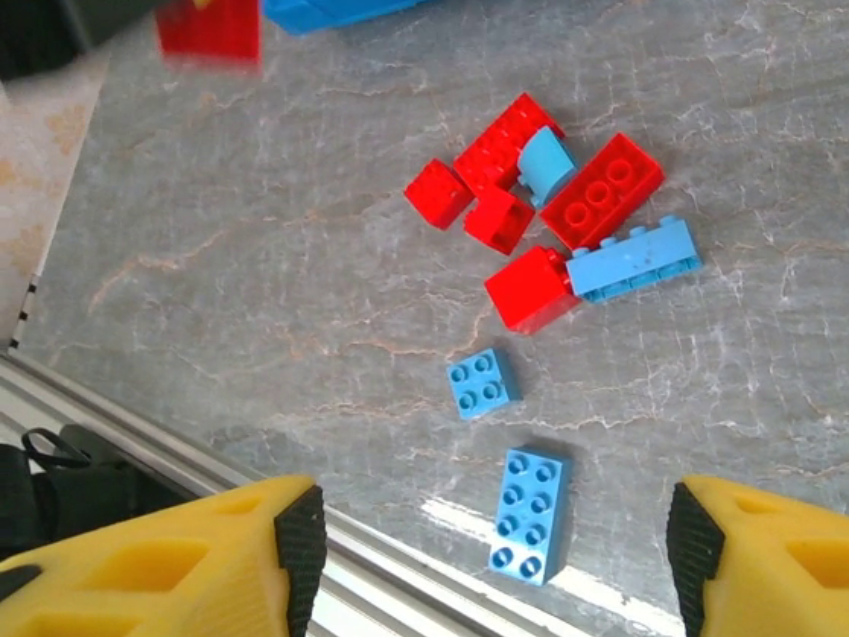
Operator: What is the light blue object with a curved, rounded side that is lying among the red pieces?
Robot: It is a toy building block with a curved side.
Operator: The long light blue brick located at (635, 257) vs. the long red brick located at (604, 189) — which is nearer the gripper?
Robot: long light blue brick
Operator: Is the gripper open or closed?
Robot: The gripper is open.
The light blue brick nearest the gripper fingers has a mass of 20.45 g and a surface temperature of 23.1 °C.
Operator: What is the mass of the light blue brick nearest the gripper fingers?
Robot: 20.45 g
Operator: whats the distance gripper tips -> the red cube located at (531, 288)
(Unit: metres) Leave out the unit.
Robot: 0.228
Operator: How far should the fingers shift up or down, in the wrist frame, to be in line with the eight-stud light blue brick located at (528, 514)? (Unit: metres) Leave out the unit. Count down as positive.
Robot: +0.174
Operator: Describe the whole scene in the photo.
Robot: Red and light blue toy building bricks lie on a grey, marble-patterned surface, most of them gathered in a loose cluster. Two yellow gripper fingers with black pads reach in from the bottom corners. Pale metal rails cross the lower left, and a blurry dark object fills the upper left corner.
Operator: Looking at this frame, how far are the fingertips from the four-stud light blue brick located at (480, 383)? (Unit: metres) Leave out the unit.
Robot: 0.243
